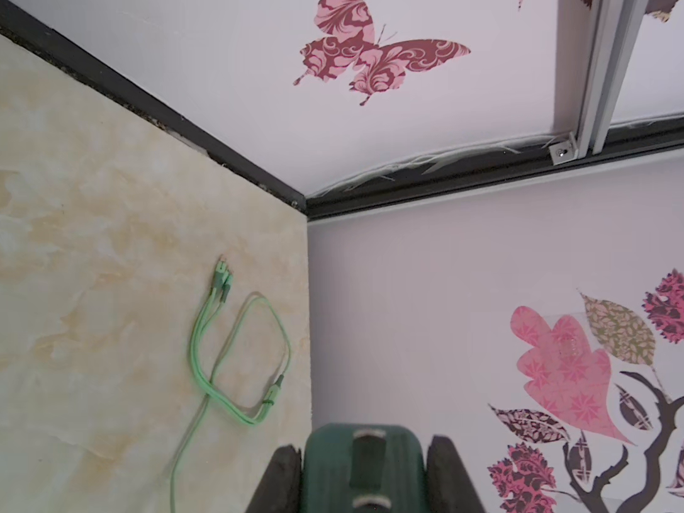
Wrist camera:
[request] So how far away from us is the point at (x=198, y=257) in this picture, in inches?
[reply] It's about 17.4 inches away.
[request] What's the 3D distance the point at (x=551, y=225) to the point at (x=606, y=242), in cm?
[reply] 7.1 centimeters
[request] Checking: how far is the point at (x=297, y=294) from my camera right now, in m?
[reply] 0.618 meters or so.
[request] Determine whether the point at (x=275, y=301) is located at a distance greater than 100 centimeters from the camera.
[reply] Nope
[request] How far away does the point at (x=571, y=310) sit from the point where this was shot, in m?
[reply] Roughly 0.561 meters from the viewpoint.
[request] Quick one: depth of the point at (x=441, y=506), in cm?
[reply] It's about 7.6 centimeters away.
